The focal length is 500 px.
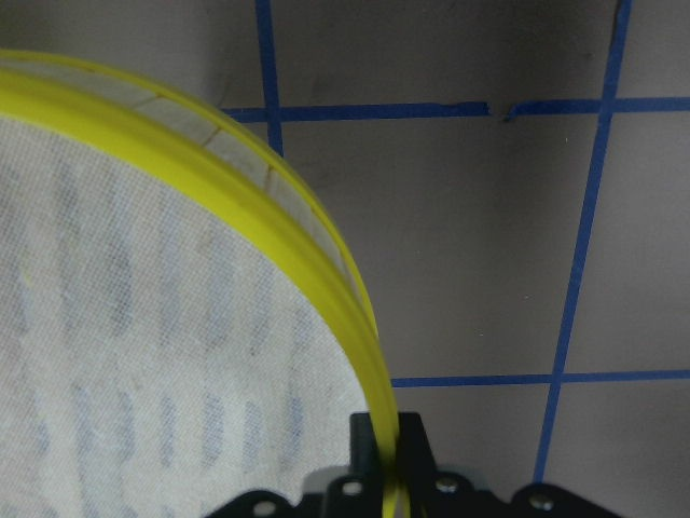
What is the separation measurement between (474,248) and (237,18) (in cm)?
24.0

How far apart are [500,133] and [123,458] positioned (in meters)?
0.307

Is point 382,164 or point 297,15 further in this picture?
point 382,164

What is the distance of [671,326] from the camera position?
1.409 feet

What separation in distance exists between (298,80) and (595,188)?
0.235 metres

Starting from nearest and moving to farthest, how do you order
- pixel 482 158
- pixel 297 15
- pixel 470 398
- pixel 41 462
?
pixel 41 462
pixel 297 15
pixel 482 158
pixel 470 398

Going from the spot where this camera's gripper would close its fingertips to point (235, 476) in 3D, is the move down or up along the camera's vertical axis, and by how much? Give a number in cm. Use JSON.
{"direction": "down", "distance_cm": 3.2}

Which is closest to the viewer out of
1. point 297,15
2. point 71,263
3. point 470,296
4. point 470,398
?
point 71,263

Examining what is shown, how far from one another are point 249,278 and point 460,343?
0.967ft

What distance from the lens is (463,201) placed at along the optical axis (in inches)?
15.00

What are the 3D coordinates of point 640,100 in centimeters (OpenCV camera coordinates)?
(20.5, -11.0, 35.1)

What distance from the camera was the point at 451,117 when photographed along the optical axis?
355 millimetres

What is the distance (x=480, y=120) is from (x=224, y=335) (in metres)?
0.251

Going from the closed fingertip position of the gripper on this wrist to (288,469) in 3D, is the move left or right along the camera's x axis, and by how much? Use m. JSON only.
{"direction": "left", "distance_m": 0.036}

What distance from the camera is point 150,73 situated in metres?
0.340

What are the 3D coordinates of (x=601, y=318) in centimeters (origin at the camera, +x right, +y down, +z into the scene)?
(21.3, 5.4, 42.6)

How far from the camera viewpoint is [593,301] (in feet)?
1.373

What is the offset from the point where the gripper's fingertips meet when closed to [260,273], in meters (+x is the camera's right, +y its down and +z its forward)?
(-0.043, -0.054, 0.019)

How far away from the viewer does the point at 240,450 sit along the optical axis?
206mm

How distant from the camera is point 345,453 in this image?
185 millimetres

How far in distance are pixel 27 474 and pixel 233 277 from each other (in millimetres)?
129

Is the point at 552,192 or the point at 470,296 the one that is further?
the point at 470,296

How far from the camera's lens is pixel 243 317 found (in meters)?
0.188

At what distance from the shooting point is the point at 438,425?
473 millimetres

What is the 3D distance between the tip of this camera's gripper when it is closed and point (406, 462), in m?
0.034

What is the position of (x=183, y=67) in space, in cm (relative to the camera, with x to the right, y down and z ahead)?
(-11.5, -12.9, 34.0)

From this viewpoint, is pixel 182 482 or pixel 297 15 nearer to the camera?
pixel 182 482
